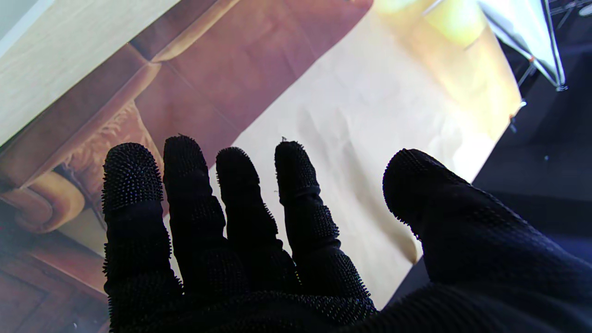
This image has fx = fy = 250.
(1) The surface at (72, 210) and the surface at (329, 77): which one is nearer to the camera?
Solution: surface at (72, 210)
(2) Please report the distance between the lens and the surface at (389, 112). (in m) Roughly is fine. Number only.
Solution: 0.89
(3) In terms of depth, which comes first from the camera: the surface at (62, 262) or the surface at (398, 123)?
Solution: surface at (62, 262)
